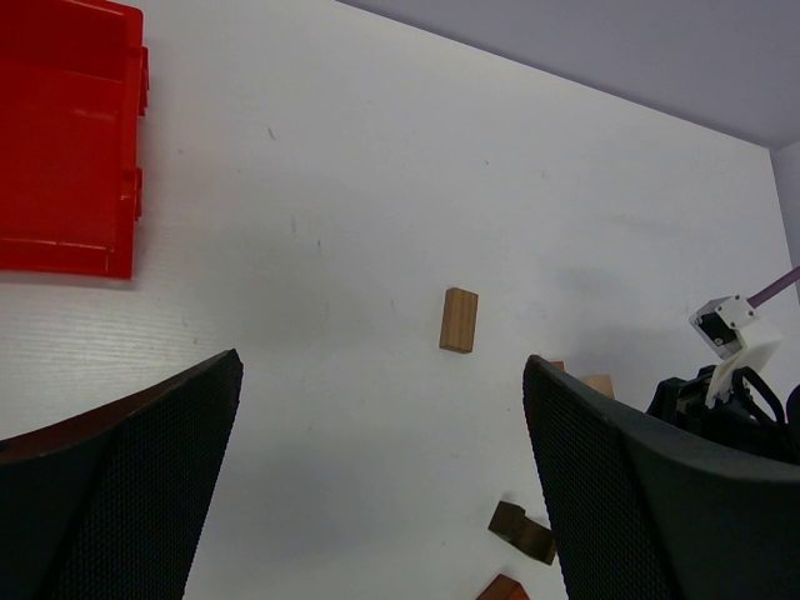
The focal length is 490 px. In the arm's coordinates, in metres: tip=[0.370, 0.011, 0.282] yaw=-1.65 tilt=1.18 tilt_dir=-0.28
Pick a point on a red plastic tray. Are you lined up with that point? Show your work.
Red plastic tray: pixel (73, 55)
Where the gripper would land, going straight down: (246, 401)
Offset right in the image ≈ -0.152 m
Offset up in the image ≈ 0.248 m
Image right, in the arm's axes = (cos(yaw), sin(yaw)) = (cos(-1.65), sin(-1.65)) = (-0.079, -0.997)
Image up, in the arm's axes = (-sin(yaw), cos(yaw)) = (0.997, -0.079)
Move = offset right × image right + offset up × image up = -0.152 × (-0.079, -0.997) + 0.248 × (0.997, -0.079) = (0.259, 0.132) m
New position = tip + move = (0.370, 0.011) + (0.259, 0.132) = (0.629, 0.143) m
Distance to move = √(0.259² + 0.132²) = 0.291 m
Lined up (within 0.02 m)? 0.291 ≥ 0.02, so no
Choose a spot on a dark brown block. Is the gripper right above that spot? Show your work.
Dark brown block: pixel (459, 318)
Where the gripper would land, going straight down: (246, 401)
Offset right in the image ≈ 0.193 m
Offset up in the image ≈ 0.087 m
Image right, in the arm's axes = (cos(yaw), sin(yaw)) = (cos(-1.65), sin(-1.65)) = (-0.079, -0.997)
Image up, in the arm's axes = (-sin(yaw), cos(yaw)) = (0.997, -0.079)
Move = offset right × image right + offset up × image up = 0.193 × (-0.079, -0.997) + 0.087 × (0.997, -0.079) = (0.071, -0.199) m
New position = tip + move = (0.370, 0.011) + (0.071, -0.199) = (0.441, -0.188) m
Distance to move = √(0.071² + (-0.199)²) = 0.211 m
Lined up (within 0.02 m)? 0.211 ≥ 0.02, so no
